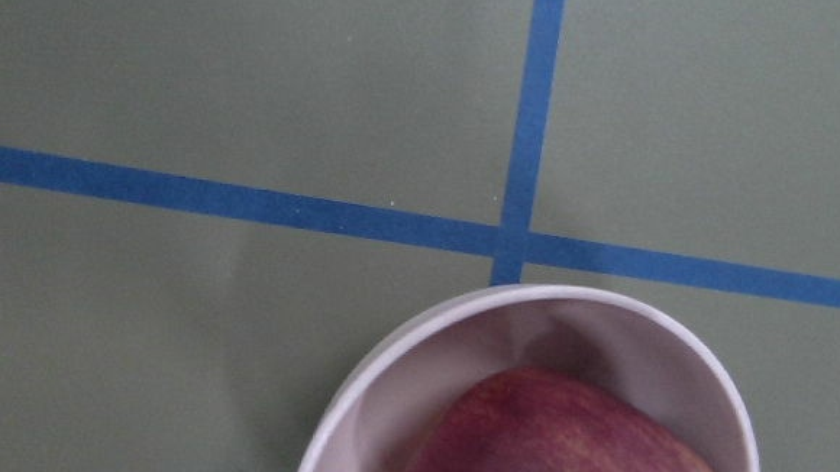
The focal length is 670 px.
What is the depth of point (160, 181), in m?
0.19
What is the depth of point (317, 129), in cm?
20.2
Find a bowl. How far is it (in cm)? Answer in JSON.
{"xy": [594, 335], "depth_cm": 20.9}
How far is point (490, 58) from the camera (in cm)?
21.2
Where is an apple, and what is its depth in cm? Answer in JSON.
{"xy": [536, 458], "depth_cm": 16.8}
